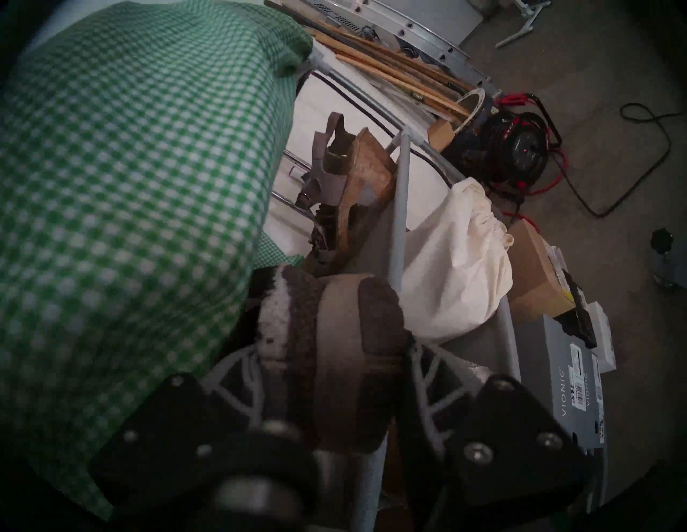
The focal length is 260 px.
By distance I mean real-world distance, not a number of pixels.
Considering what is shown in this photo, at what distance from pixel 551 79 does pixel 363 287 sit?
1821mm

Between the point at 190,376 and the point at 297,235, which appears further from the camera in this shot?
the point at 297,235

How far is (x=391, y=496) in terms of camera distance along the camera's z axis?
10.51 inches

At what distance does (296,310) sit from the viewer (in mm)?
101

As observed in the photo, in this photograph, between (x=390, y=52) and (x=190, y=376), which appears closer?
(x=190, y=376)

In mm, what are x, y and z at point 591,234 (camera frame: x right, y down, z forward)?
(778, -93, 689)

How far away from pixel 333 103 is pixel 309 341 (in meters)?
1.09

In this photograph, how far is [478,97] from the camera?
1.18 meters

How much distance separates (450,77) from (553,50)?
689 mm

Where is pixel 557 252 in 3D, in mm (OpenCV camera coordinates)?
(709, -38, 771)

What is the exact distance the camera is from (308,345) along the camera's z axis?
0.311ft

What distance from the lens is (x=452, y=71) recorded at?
152.8 cm

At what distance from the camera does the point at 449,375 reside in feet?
0.30

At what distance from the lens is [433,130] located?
137.1cm

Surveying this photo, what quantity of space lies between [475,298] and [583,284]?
663 mm

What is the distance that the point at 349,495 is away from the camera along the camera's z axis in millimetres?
119

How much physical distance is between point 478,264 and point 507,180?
3.073 feet

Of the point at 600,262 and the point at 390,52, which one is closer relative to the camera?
the point at 600,262

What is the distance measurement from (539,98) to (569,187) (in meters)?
0.72

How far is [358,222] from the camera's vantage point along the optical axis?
0.34 meters

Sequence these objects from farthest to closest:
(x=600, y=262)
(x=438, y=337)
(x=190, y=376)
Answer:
(x=600, y=262) → (x=438, y=337) → (x=190, y=376)

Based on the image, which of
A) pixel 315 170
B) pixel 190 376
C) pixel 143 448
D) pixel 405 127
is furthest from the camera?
pixel 405 127

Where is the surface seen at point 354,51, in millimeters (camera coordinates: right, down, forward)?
(71, -1145, 1268)
